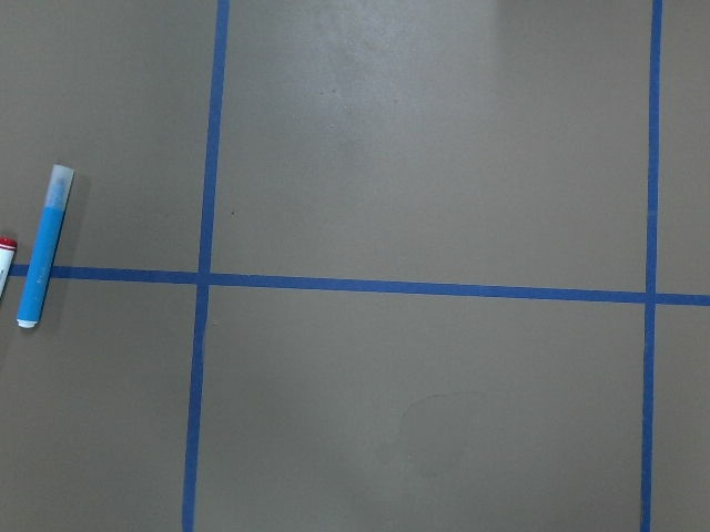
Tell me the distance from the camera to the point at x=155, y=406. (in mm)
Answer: It's about 422 millimeters away.
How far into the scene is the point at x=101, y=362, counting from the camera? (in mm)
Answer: It's 420 millimeters away.
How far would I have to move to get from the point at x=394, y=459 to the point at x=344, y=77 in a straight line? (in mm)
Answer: I get 335 millimeters.
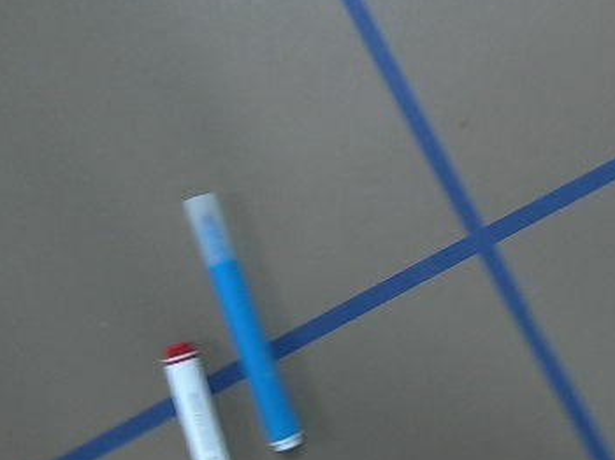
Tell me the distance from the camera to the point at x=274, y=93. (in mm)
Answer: It's about 419 millimeters away.
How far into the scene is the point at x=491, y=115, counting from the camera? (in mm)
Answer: It's 406 millimeters away.
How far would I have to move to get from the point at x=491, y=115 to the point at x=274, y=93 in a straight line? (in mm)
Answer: I get 111 millimeters.
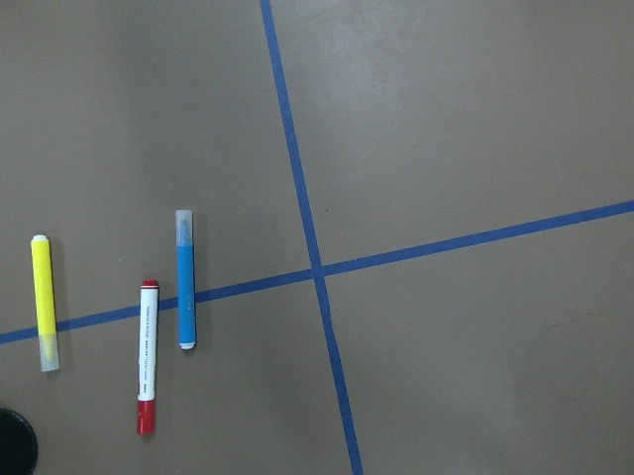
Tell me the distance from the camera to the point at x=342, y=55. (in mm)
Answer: It's about 452 millimeters away.
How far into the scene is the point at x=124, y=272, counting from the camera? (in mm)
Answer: It's 452 millimeters away.
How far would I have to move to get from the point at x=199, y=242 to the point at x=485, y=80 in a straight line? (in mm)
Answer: I get 319 millimeters.
